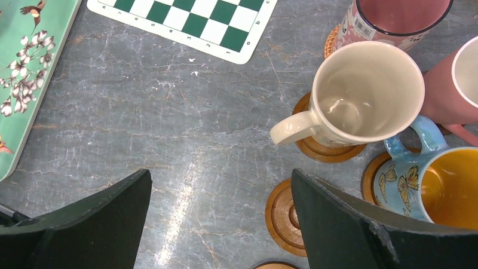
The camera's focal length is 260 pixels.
### lateral offset of the blue-handled mug at pixel x=432, y=189 from the gripper fingers, in cm? Tell me briefly.
Just about 26.6 cm right.

### How far apart sideways are the gripper tips and the pink cup at pixel x=450, y=103, and in what direction, in cm? Tell me briefly.
About 23.7 cm right, I think.

### Is the half-hidden coaster at pixel x=281, y=219 positioned less than 20 cm from the arm's fingertips? (yes/no)
no

### Give the along-axis distance from the fingertip plane to the blue-handled mug at pixel x=432, y=189. I need it in cm. Tell me briefly.
7.9 cm forward.

### If I'm looking through this camera, how far away is the pink cup at pixel x=450, y=103, in cm? Tell me briefly.
It's roughly 26.5 cm from the lens.

